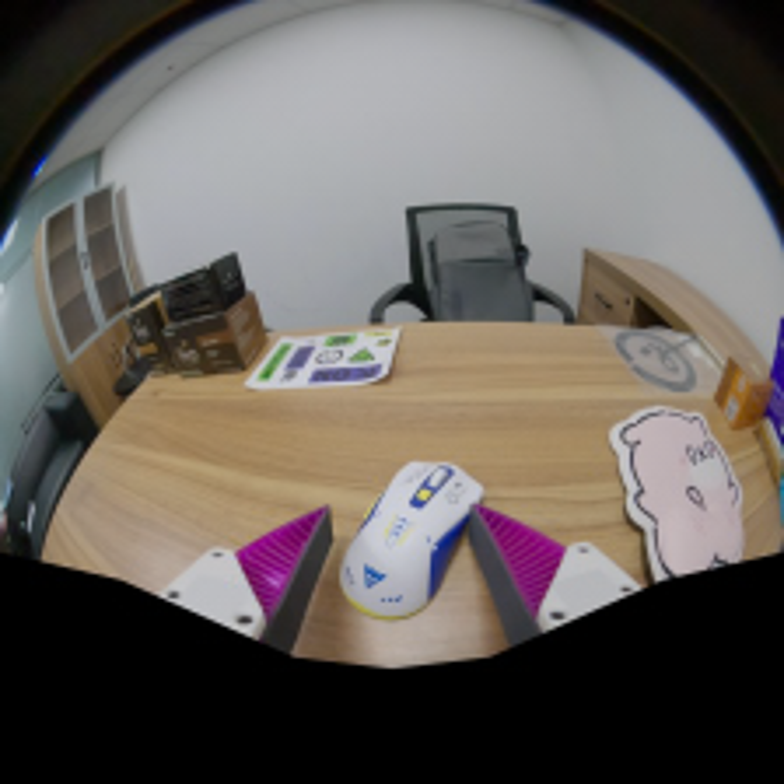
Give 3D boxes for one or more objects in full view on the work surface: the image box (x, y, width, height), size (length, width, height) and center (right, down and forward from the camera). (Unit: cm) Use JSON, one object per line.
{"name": "white computer mouse", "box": [340, 462, 143, 158], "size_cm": [10.1, 5.4, 4.7], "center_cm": [1.1, 9.2, 17.2]}

